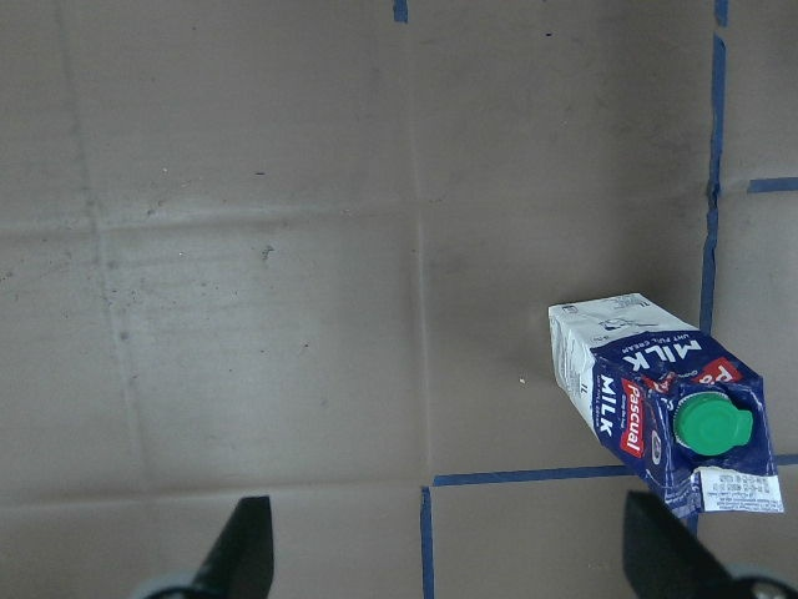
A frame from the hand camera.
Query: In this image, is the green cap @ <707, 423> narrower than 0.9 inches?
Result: no
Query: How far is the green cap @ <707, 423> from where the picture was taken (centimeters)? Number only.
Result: 29.0
